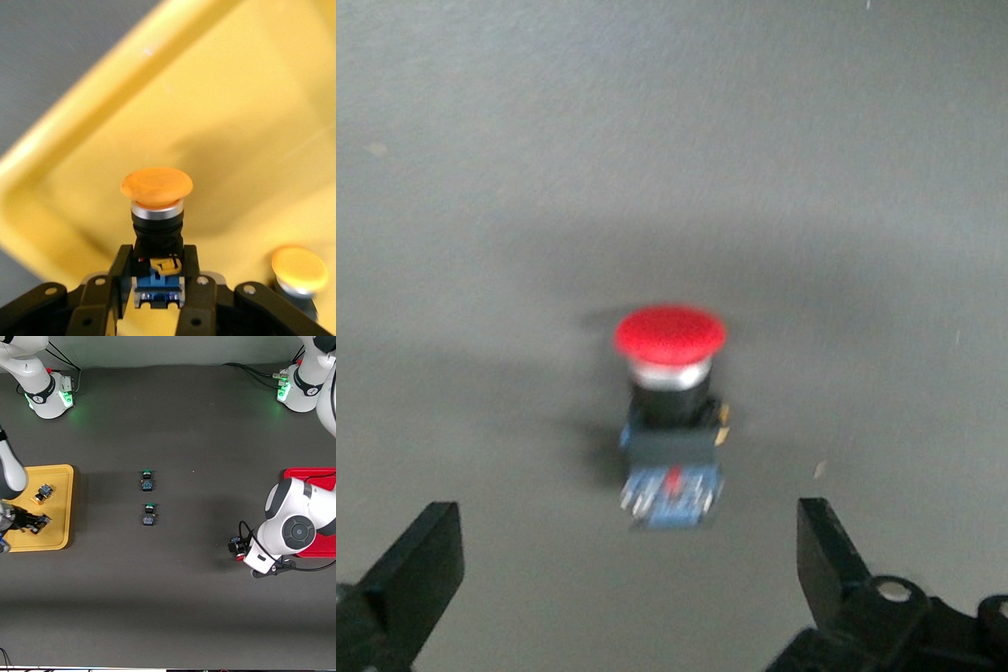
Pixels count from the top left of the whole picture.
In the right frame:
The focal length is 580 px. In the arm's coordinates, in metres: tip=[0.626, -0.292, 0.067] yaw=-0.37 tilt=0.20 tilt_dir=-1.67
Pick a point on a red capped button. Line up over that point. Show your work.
Red capped button: at (672, 404)
Where the gripper would land: (632, 455)
Offset right in the picture ≈ 0.015 m
Offset up in the picture ≈ 0.017 m
Picture right, in the arm's axes = (cos(yaw), sin(yaw)) = (cos(-0.37), sin(-0.37)) = (0.932, -0.362)
Picture up, in the arm's axes = (-sin(yaw), cos(yaw)) = (0.362, 0.932)
Move = offset right * picture right + offset up * picture up = 0.015 * (0.932, -0.362) + 0.017 * (0.362, 0.932) = (0.020, 0.010) m
New position = tip + move = (0.626, -0.292) + (0.020, 0.010) = (0.646, -0.282) m
Distance to move = sqrt(0.020^2 + 0.010^2) = 0.022 m
Lined up before moving (within 0.02 m)? 0.022 >= 0.02, so no
